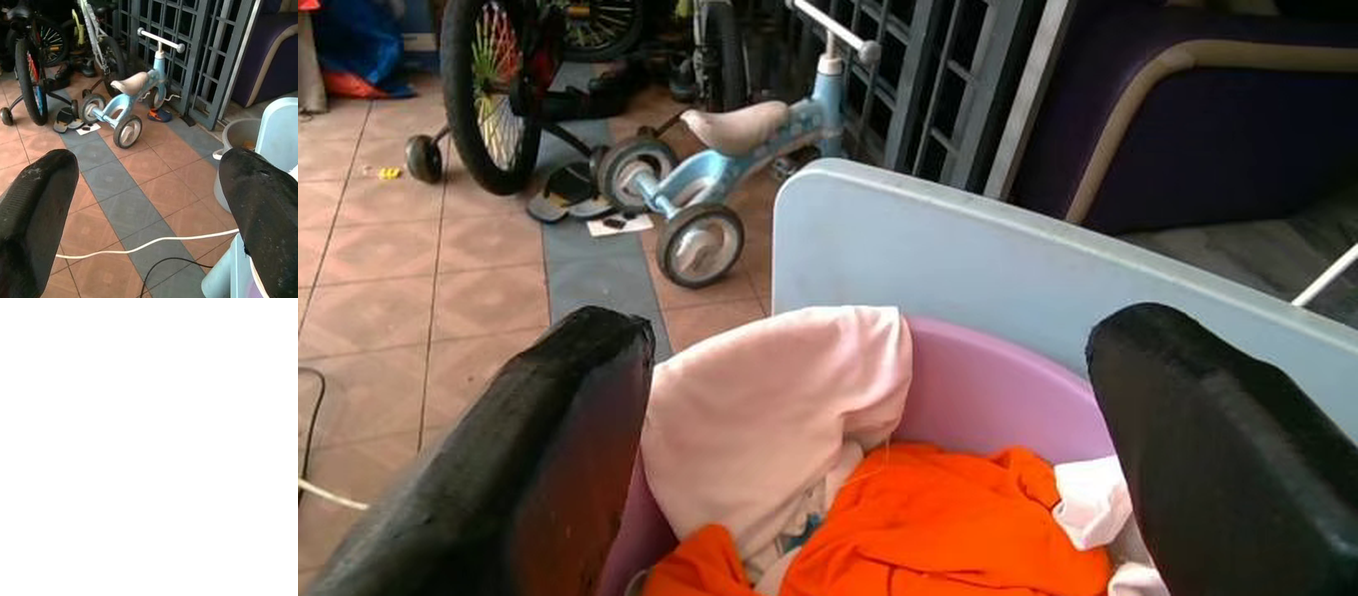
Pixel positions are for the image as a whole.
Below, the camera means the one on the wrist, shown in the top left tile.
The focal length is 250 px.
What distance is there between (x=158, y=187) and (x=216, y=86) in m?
0.656

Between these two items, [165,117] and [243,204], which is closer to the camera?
[243,204]

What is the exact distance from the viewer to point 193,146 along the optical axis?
1.337 m

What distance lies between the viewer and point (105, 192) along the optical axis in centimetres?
107.2

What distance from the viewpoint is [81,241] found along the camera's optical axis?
35.68 inches

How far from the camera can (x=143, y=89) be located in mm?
1359

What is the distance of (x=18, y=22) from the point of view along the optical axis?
1.239 meters

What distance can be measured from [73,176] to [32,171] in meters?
0.024

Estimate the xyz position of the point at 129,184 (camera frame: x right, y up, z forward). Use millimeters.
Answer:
(-85, -160, 1114)

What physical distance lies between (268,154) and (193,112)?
40.36 inches

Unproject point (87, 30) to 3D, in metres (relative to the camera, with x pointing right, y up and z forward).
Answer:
(-0.463, 0.890, 1.846)

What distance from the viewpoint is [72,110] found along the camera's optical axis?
4.565 ft

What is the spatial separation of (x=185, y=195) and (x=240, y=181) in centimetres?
103.5

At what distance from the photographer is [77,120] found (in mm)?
1393

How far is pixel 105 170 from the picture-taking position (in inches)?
45.87

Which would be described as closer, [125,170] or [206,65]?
[125,170]
